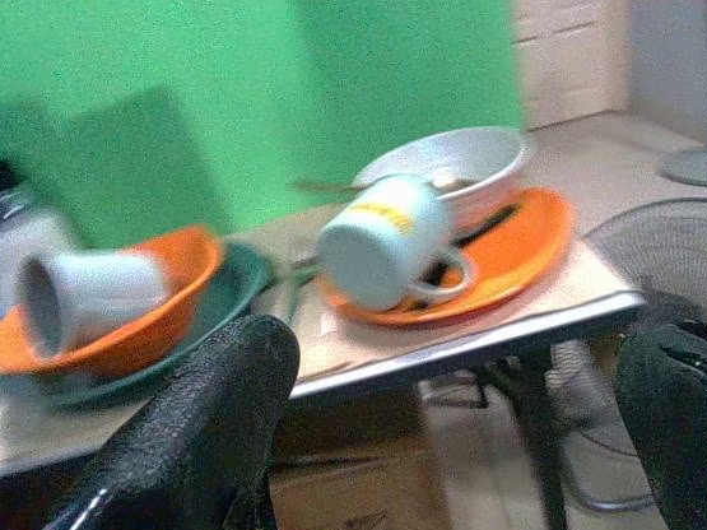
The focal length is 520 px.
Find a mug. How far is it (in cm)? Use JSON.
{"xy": [391, 233], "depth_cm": 34.2}
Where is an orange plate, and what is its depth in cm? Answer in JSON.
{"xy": [191, 254], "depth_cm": 46.3}
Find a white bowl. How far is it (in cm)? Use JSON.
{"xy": [491, 157], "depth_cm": 49.2}
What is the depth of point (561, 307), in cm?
35.3
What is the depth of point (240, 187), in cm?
61.0
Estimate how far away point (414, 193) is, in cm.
37.5
